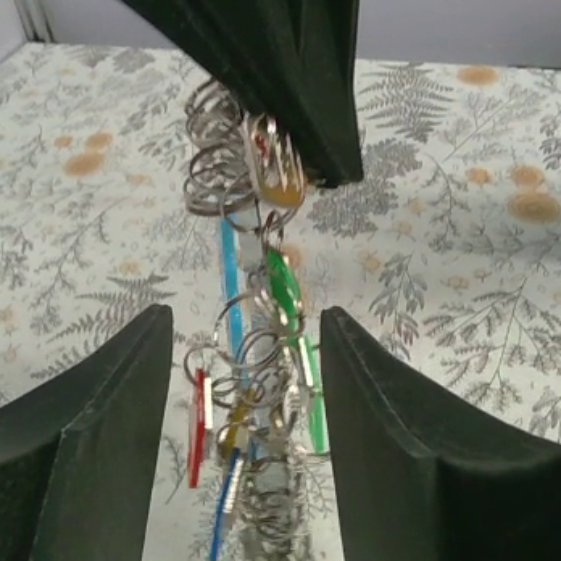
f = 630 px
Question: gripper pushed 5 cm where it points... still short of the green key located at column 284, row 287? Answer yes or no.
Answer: no

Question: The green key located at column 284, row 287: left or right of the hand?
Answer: right

